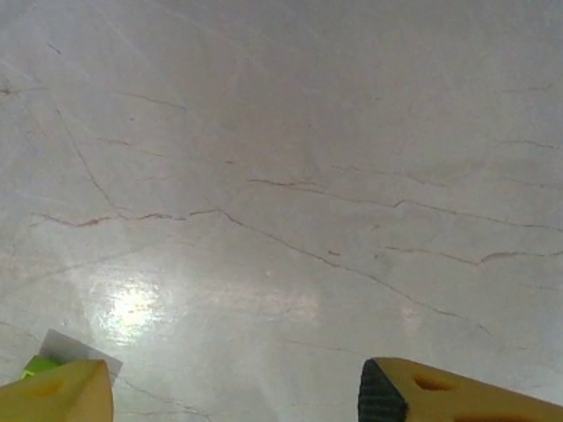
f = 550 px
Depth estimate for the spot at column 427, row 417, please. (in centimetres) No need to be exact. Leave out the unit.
7

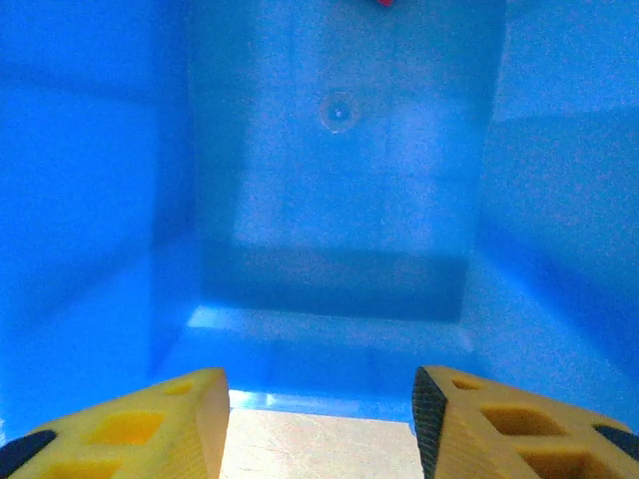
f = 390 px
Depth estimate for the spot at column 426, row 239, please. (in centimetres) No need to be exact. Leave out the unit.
18

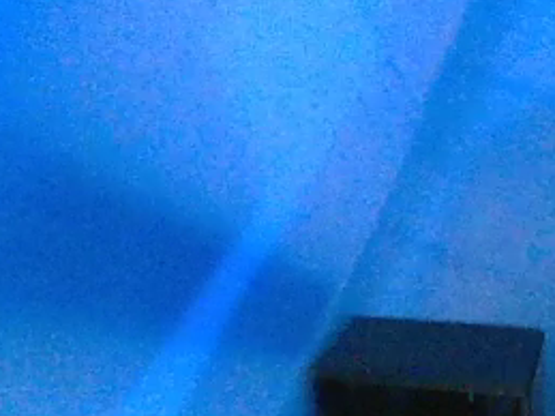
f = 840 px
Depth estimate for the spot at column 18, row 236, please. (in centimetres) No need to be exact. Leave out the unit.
7

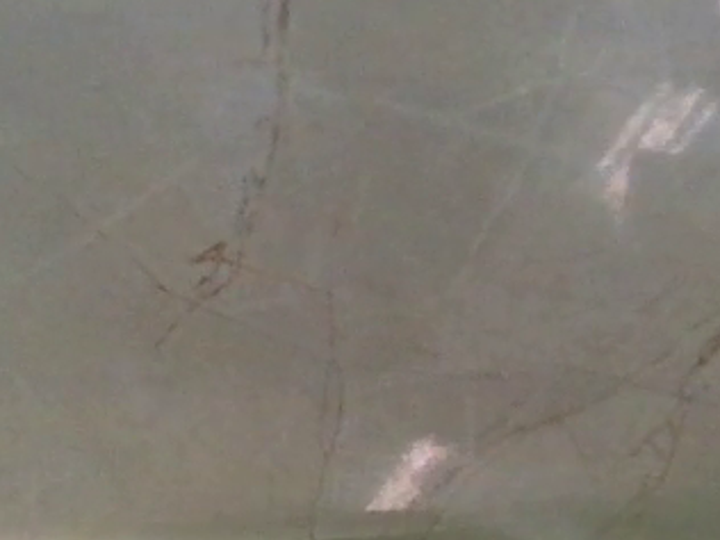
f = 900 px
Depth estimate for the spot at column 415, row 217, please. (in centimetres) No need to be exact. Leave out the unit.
7

